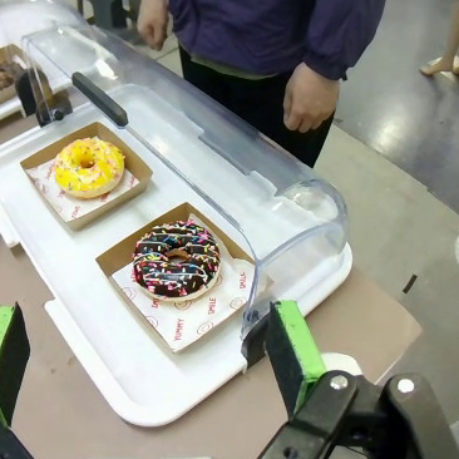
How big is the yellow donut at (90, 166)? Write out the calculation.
Real size ≈ 9.0 cm
Edges: (55, 168), (123, 168)
Size in pixels = 123 - 55 = 68 px
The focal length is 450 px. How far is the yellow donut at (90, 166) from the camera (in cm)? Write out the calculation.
Distance = focal length × real size / size in pixels = 450 × 9.0 / 68 = 59.6 cm
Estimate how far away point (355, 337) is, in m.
0.428
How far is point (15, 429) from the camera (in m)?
0.379
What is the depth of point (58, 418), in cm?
38.9
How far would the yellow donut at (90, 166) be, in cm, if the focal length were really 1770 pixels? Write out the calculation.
Distance = focal length × real size / size in pixels = 1770 × 9.0 / 68 = 234.3 cm
